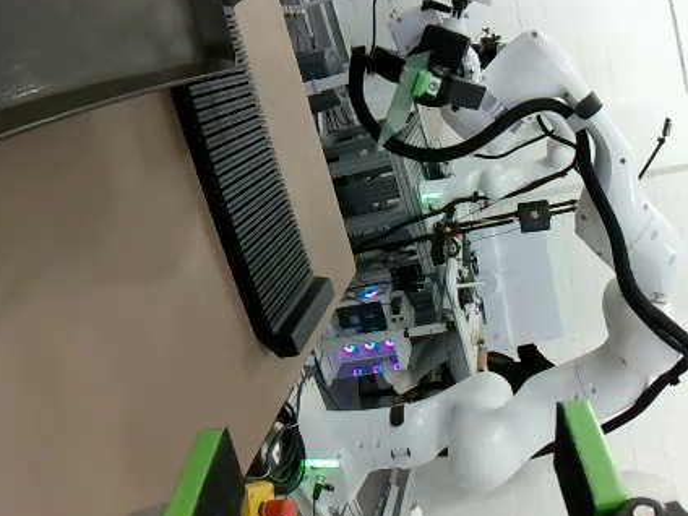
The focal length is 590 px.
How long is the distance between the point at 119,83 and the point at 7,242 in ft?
0.49

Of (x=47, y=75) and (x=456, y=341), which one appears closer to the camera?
(x=47, y=75)

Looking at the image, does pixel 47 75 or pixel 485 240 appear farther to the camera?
pixel 485 240

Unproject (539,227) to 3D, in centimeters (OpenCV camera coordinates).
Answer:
(81.2, -12.6, 235.5)

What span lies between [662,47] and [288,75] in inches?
154.28

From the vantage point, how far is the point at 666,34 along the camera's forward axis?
3.69 m

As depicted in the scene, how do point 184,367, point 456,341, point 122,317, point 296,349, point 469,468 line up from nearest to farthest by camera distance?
1. point 122,317
2. point 184,367
3. point 296,349
4. point 469,468
5. point 456,341

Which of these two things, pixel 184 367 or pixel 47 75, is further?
pixel 184 367

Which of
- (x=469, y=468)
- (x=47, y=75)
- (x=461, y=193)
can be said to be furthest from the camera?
(x=461, y=193)

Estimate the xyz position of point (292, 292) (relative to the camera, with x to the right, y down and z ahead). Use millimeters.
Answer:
(-69, 47, 790)

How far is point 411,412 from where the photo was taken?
1.00 m

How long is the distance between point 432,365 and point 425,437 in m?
2.41

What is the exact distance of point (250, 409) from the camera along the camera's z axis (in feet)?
2.22

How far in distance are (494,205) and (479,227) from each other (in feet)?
0.61

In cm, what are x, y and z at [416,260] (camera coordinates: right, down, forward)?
(33.6, 1.1, 272.7)

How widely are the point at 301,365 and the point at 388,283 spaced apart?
7.024ft

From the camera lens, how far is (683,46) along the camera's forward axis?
12.071 feet

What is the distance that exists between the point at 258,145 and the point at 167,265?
261 millimetres

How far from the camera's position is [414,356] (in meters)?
3.34

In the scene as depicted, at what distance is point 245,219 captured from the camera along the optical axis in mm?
708

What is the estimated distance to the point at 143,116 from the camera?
1.873 feet

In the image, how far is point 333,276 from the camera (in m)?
1.00

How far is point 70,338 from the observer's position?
0.43 m
